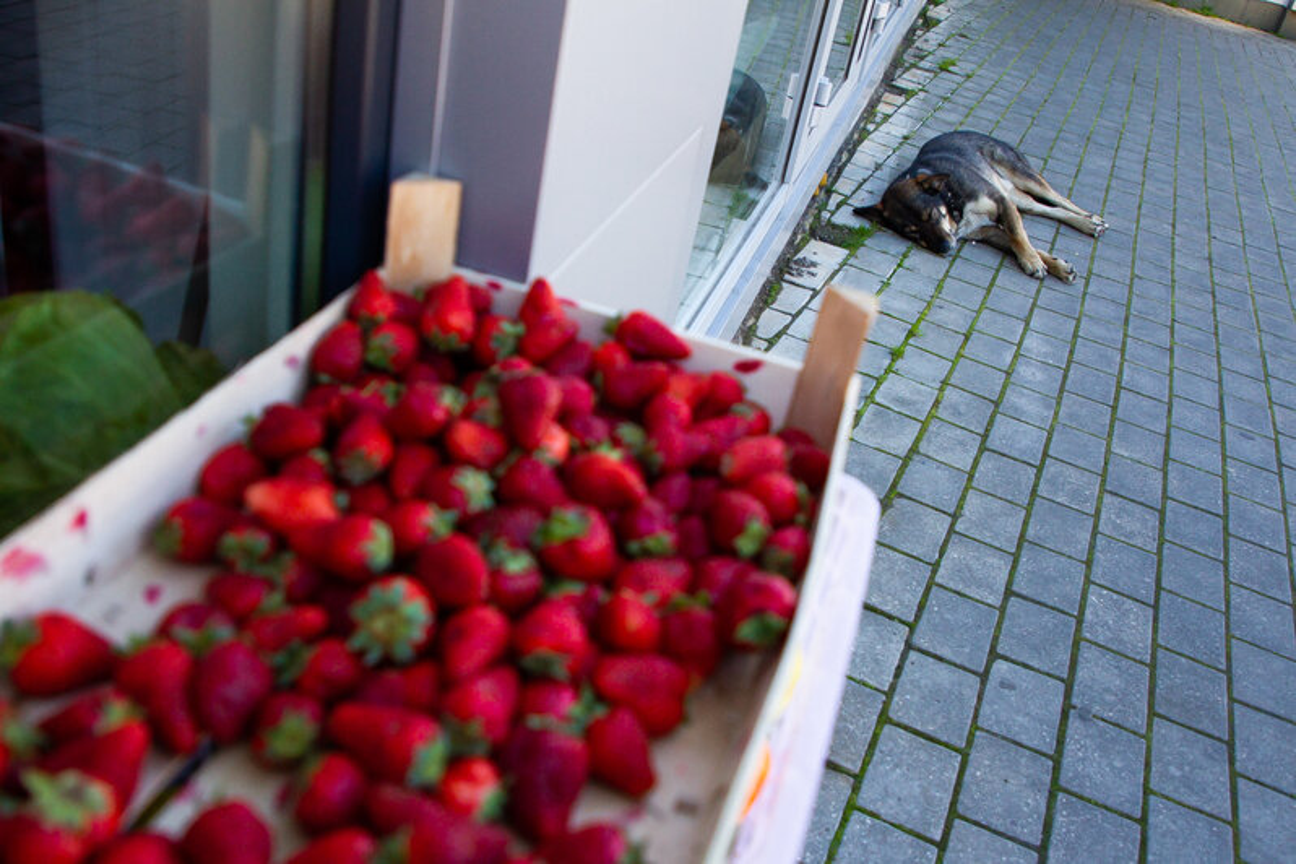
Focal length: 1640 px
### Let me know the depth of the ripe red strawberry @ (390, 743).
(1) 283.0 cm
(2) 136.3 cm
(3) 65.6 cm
3

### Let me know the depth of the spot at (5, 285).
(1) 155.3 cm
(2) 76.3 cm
2

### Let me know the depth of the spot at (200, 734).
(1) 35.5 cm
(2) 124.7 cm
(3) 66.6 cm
3

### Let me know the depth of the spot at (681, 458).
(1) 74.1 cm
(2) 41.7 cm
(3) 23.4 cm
1

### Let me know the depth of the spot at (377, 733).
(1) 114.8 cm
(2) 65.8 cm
2

